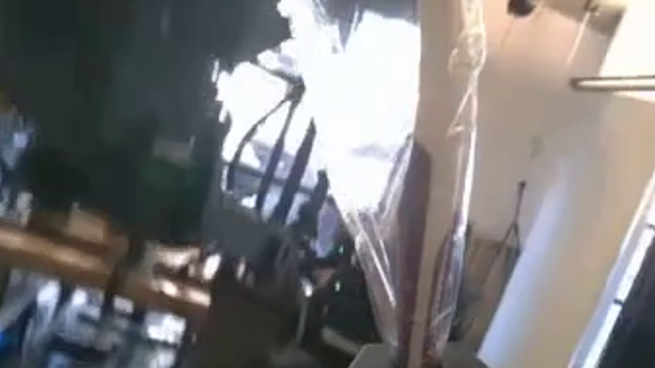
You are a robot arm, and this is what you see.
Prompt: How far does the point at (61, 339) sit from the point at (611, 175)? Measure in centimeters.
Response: 376.3 centimeters

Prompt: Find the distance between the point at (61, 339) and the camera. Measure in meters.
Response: 2.701 meters

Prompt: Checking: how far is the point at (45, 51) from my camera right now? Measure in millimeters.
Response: 196 millimeters

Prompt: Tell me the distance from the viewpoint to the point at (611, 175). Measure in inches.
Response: 177.1 inches

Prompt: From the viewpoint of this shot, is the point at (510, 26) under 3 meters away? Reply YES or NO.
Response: NO

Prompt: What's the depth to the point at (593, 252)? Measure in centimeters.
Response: 450.0 centimeters

